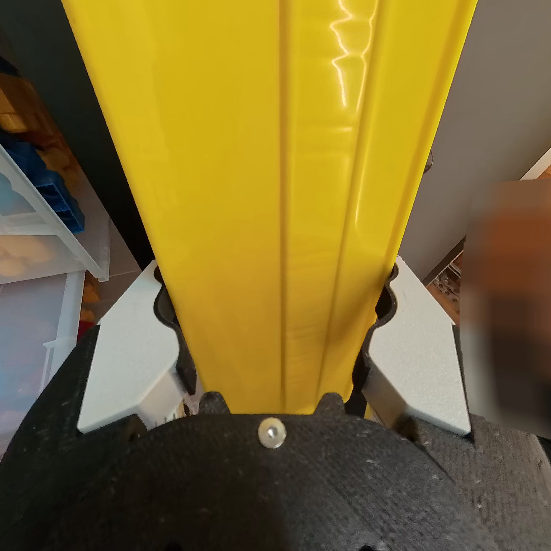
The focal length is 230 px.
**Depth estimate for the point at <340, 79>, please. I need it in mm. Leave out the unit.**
69

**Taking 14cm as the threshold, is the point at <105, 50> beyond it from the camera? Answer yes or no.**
no

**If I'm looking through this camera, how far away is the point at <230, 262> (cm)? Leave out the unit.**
9.6

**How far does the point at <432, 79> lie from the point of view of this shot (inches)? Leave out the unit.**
2.9

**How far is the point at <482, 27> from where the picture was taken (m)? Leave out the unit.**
0.310

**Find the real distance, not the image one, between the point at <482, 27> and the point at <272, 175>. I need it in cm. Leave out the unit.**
46.7

